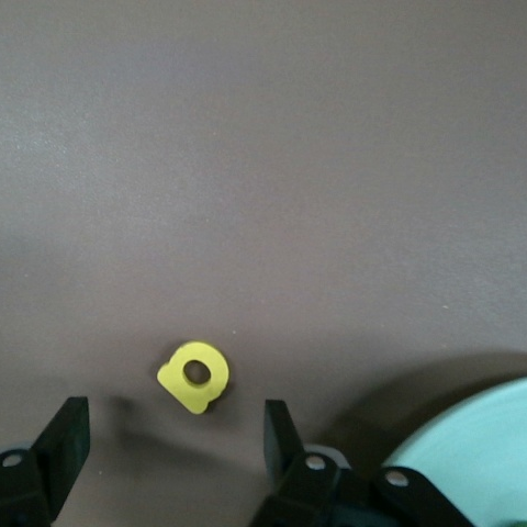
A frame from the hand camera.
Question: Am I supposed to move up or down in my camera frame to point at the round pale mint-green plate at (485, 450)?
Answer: down

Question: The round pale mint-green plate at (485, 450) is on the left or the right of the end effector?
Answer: right

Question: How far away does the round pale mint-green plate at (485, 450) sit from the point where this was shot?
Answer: 16.7 centimeters

